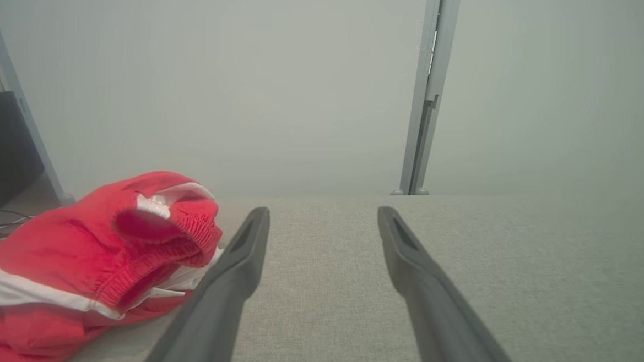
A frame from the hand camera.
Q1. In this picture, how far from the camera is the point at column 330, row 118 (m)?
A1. The point at column 330, row 118 sits about 0.660 m away.

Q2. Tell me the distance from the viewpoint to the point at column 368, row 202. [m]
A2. Depth: 0.443 m.

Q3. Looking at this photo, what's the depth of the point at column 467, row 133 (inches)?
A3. That's 27.3 in.

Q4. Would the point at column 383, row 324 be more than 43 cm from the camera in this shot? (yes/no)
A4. no

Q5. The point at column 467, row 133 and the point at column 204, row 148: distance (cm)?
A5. Just about 67.3 cm.

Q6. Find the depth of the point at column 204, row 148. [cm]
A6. It's roughly 67.7 cm from the lens.

